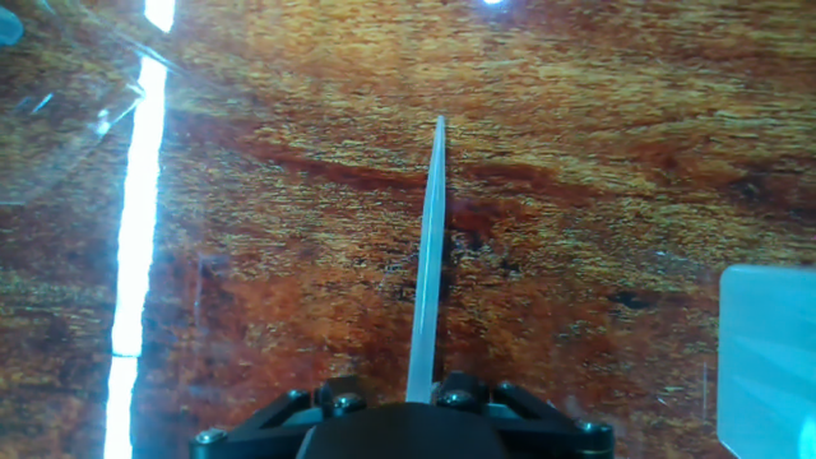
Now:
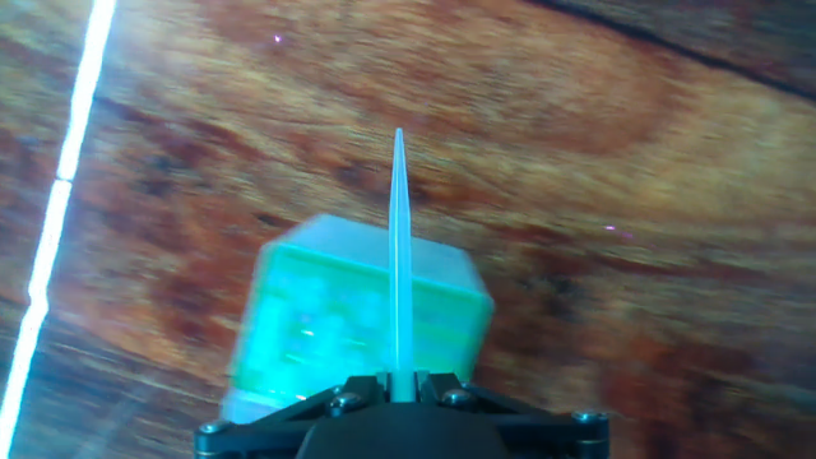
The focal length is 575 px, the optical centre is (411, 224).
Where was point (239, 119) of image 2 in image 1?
[547, 143]
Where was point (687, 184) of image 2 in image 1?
out of view
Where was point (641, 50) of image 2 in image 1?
out of view
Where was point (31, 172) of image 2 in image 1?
[224, 313]
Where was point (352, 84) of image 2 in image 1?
[723, 41]
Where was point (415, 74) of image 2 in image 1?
out of view
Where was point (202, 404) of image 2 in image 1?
out of view
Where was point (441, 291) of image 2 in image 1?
out of view
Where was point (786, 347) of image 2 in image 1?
out of view
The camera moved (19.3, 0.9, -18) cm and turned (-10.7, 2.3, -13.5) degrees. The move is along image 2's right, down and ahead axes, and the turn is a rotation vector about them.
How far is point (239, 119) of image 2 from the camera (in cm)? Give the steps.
Match in image 1: (547, 143)
Lens distortion: small
Corrected for the turn = (547, 143) rotated by (10.7, -2.3, 13.5) degrees = (556, 65)
Disparity in x = 556 - 239 = 317 px
Pixels from centre = 556 - 411 = 145 px
Depth = (focal length · move right - pixels from centre · move ahead) / disparity = (575 · 19.3 - 145 · (-18)) / 317 = (11097.5 - (-2610)) / 317 = 13707.5 / 317 = 43.2 cm
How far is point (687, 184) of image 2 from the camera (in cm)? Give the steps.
Match in image 1: out of view, so can't triangulate
Depth by eye ≈ 43.7 cm
